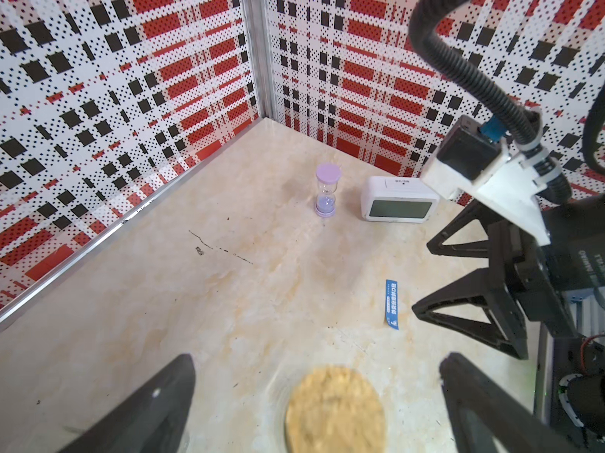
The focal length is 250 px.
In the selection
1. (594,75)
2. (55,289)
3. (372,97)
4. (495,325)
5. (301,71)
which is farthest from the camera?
(301,71)

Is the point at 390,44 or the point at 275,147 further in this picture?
the point at 275,147

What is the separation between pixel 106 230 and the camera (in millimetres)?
519

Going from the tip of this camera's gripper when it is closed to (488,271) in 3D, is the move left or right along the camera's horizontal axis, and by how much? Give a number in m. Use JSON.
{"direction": "right", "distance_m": 0.125}

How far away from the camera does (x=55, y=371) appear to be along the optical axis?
0.376 m

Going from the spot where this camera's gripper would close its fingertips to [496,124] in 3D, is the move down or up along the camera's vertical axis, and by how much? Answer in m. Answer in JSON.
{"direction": "up", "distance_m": 0.109}

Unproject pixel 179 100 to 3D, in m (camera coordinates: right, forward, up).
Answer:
(-0.251, 0.541, 0.245)

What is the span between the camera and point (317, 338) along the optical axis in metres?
0.391

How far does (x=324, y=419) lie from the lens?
310 mm

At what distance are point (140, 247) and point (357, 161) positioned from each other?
0.481 meters

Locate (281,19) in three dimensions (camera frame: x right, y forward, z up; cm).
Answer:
(-4.2, 55.2, 42.2)

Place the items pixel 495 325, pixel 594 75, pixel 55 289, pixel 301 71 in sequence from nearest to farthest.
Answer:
pixel 495 325
pixel 594 75
pixel 55 289
pixel 301 71

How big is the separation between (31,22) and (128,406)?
19.06 inches

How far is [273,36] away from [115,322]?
0.619m

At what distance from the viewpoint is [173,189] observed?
0.570 m

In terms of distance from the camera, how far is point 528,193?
16.8 cm

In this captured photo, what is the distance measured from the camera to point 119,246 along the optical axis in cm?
48.3

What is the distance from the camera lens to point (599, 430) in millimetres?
283

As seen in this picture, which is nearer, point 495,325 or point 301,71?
point 495,325

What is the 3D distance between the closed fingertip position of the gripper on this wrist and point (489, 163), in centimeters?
15.7

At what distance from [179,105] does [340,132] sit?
0.375 metres

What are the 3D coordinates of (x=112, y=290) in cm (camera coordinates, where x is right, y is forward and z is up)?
(-30.8, 43.9, -9.8)

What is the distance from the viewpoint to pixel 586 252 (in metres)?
0.151

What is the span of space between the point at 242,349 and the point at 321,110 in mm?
540

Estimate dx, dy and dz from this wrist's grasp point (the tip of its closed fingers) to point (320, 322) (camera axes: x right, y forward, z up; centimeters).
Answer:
(2.5, 30.8, -9.2)

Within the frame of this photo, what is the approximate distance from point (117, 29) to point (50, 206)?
290mm

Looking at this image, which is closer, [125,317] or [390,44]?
[125,317]
